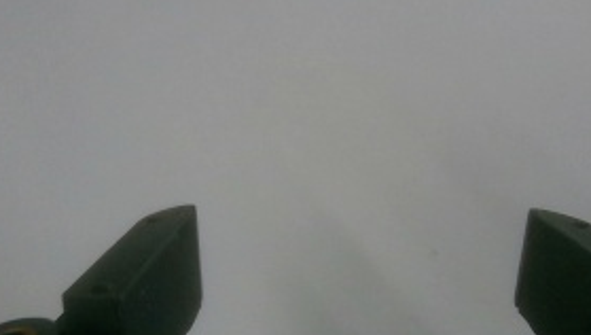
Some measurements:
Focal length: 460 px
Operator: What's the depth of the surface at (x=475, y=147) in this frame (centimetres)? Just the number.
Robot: 21.3
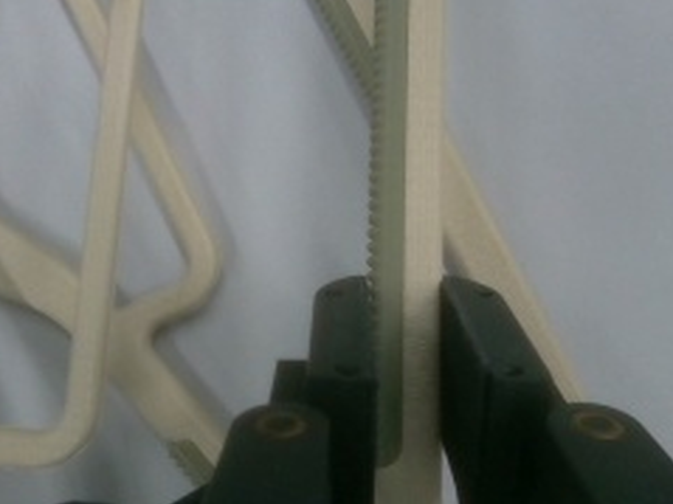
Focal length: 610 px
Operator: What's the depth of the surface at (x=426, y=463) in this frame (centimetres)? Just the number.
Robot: 8.5
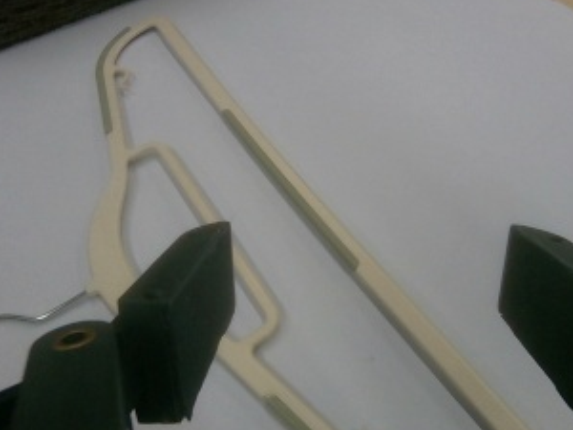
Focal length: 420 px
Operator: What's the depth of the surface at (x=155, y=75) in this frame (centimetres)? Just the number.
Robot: 32.7
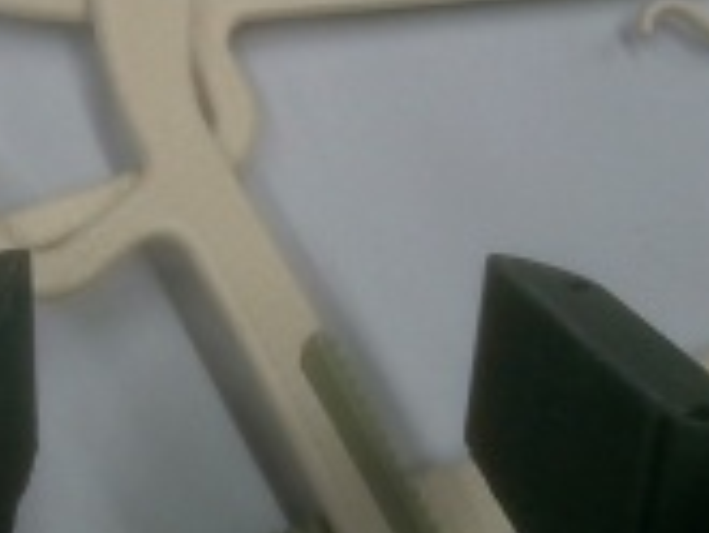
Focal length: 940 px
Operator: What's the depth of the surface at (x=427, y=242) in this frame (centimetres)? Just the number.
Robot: 13.4
